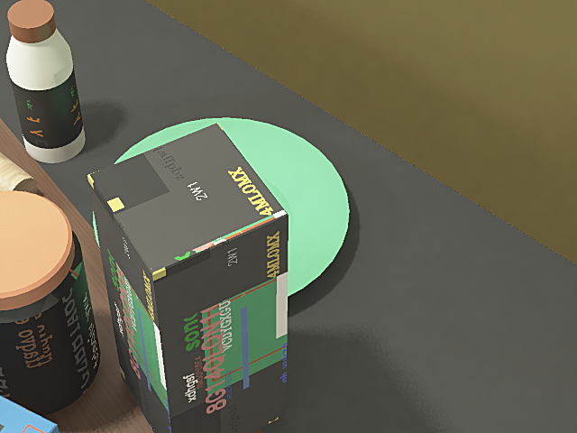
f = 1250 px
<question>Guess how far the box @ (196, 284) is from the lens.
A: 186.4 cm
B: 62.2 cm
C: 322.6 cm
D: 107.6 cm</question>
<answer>B</answer>
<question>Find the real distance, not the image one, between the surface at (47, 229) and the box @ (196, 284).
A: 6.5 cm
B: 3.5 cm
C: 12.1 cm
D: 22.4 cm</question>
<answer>C</answer>
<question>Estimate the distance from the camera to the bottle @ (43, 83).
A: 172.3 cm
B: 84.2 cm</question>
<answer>B</answer>
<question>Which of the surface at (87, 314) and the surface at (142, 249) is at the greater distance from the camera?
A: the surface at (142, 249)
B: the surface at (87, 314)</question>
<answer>B</answer>
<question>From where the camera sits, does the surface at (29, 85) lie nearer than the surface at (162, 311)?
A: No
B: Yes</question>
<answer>A</answer>
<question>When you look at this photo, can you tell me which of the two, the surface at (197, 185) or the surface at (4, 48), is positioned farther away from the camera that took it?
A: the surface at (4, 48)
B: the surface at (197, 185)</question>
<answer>A</answer>
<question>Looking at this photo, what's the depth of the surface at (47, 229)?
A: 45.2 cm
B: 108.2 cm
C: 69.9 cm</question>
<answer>C</answer>
